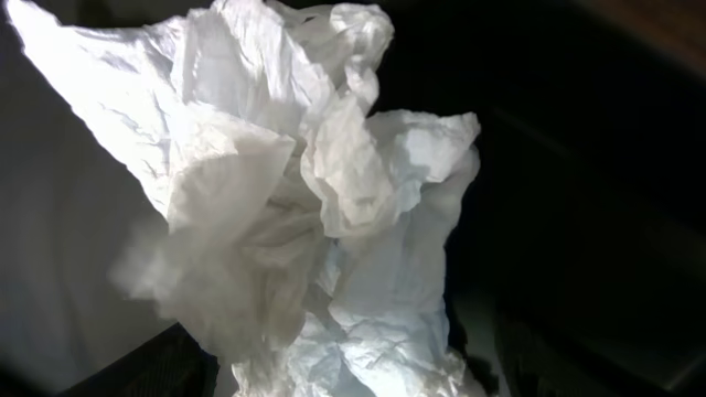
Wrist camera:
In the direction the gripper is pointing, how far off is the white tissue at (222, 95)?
1.3 cm

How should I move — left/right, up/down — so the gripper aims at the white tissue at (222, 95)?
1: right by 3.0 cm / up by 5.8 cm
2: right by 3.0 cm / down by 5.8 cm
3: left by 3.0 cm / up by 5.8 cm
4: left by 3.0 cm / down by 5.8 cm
3: left by 3.0 cm / up by 5.8 cm

